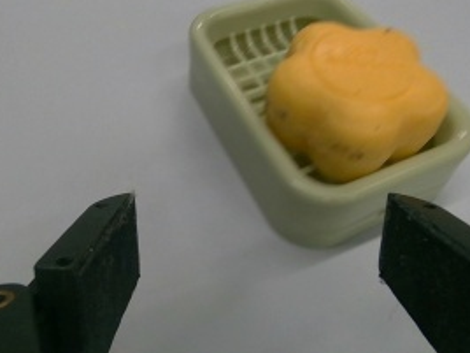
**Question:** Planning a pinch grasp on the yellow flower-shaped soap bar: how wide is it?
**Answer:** Approx. 6.3 cm.

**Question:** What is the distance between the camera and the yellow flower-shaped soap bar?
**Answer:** Approx. 12.7 cm.

